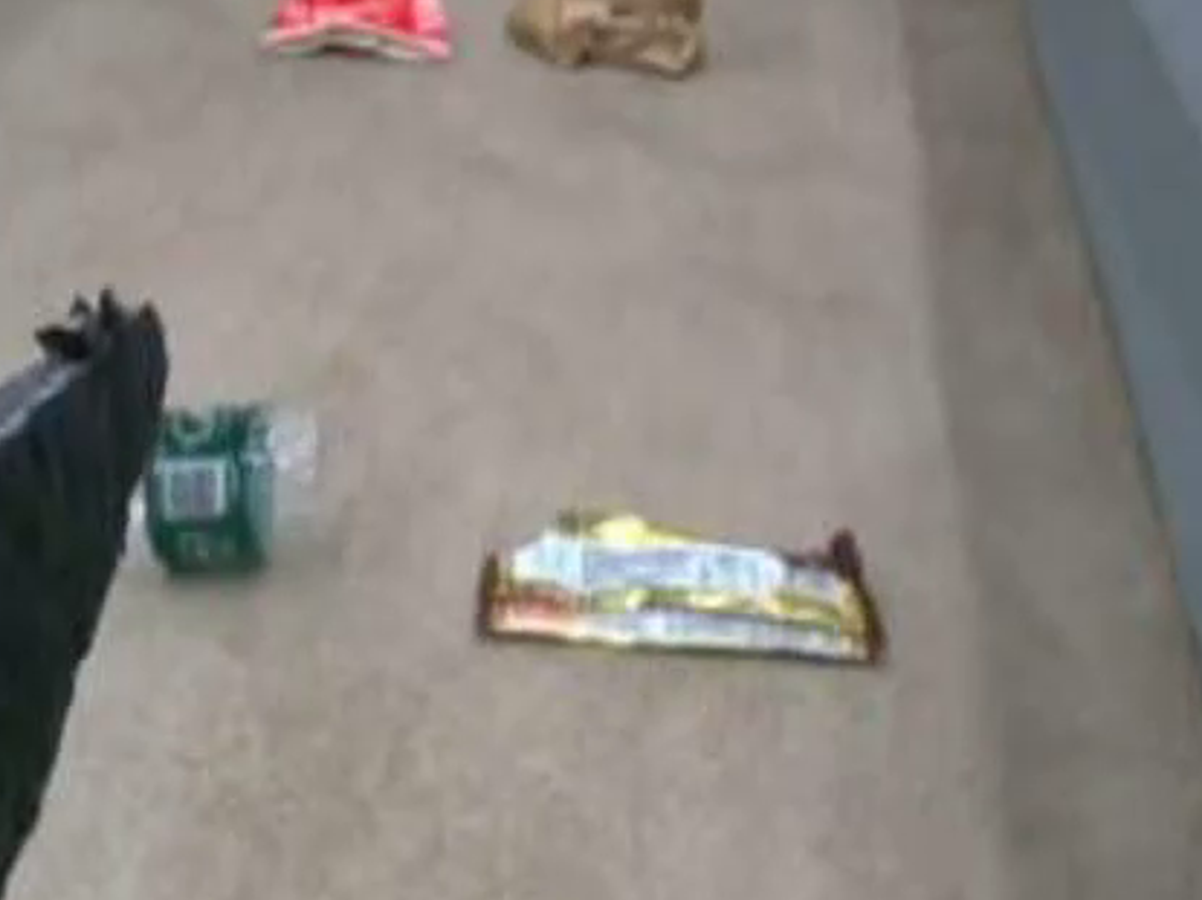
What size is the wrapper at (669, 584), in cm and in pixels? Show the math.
True span ≈ 21.0 cm
Endpoints: (483, 572), (870, 598)
Apparent span = sqrt((870 - 483)^2 + (598 - 572)^2) = 388 px
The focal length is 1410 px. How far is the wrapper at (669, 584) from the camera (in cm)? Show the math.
Distance from the camera = focal length * true span / apparent span = 1410 * 21.0 / 388 = 76.3 cm
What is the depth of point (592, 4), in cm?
129.6
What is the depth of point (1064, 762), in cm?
69.5
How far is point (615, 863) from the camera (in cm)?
62.4
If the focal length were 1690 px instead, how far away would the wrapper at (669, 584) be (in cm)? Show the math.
Distance from the camera = focal length * true span / apparent span = 1690 * 21.0 / 388 = 91.5 cm
